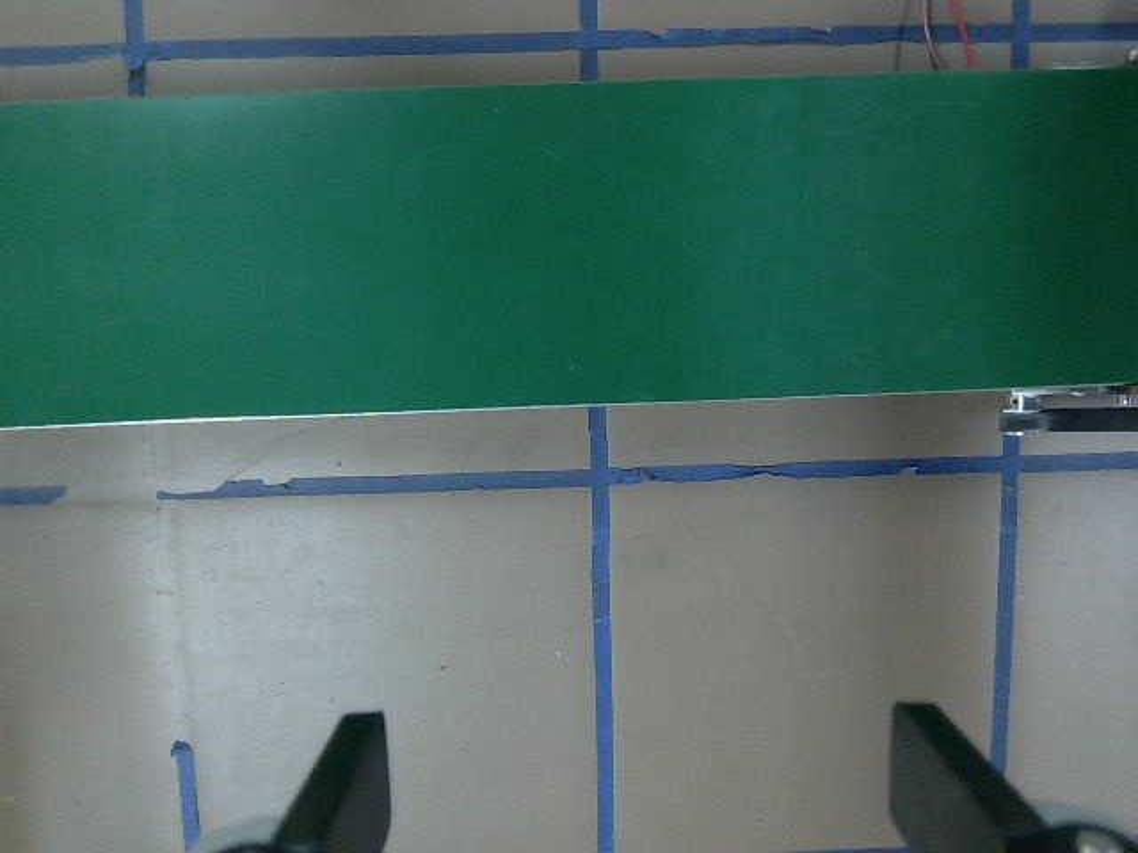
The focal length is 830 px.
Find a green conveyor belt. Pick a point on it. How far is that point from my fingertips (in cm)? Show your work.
Where the fingertips would meet: at (633, 724), depth ≈ 16.0 cm
Green conveyor belt: at (400, 249), depth ≈ 39.0 cm
Forward = object depth - fingertip depth = 39.0 - 16.0 = 23.0 cm
Right of the fingertips ≈ -9.3 cm
Down from the fingertips ≈ -14.1 cm
Distance = √(forward² + right² + down²) = √(23.0² + (-9.3)² + (-14.1)²) = 28.5 cm
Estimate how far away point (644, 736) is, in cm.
49.2
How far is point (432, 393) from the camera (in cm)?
39.4
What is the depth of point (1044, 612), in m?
0.490
